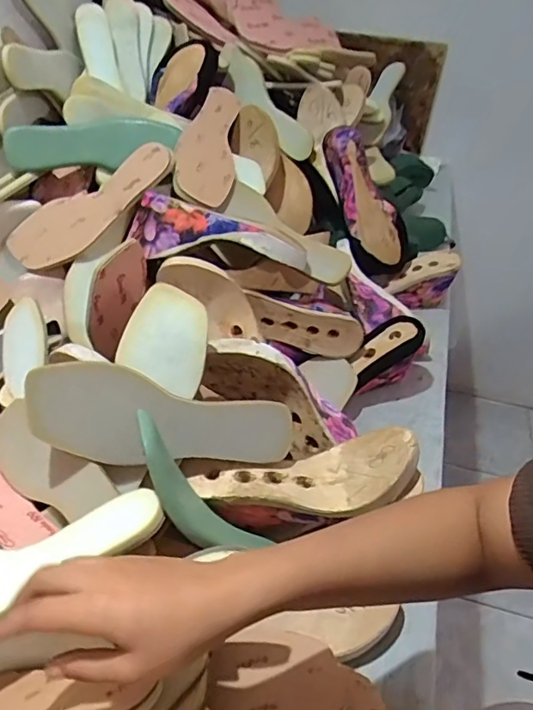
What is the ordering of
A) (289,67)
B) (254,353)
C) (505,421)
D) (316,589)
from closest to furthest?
(316,589)
(254,353)
(289,67)
(505,421)

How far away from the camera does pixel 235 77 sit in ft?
2.990

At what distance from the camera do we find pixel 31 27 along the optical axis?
2.563ft

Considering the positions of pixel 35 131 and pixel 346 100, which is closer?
pixel 35 131

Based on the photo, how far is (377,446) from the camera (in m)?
0.554

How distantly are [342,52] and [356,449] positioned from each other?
86.4cm

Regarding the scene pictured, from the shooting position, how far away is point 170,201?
0.698 m

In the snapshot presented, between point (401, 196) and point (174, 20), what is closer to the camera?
point (174, 20)

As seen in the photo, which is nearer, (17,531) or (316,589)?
(316,589)

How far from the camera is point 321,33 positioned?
1.090 metres

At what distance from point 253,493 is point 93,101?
1.875 feet

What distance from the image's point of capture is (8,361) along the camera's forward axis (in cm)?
62.3

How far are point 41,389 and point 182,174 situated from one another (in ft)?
1.237

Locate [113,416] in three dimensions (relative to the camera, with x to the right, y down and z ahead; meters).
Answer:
(-0.136, 0.054, 0.487)

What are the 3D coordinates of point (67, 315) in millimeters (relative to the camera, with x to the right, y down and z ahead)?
(-257, -51, 711)

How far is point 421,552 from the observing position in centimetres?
36.0

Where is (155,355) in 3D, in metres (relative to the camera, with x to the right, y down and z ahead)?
(-0.107, 0.000, 0.530)

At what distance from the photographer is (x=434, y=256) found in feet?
2.874

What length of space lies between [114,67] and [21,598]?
77.0cm

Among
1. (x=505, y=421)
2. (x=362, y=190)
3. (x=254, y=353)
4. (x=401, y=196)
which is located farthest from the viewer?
(x=505, y=421)

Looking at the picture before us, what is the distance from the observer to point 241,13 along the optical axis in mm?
1014

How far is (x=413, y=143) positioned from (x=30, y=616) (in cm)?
122.8

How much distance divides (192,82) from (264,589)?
2.532 feet
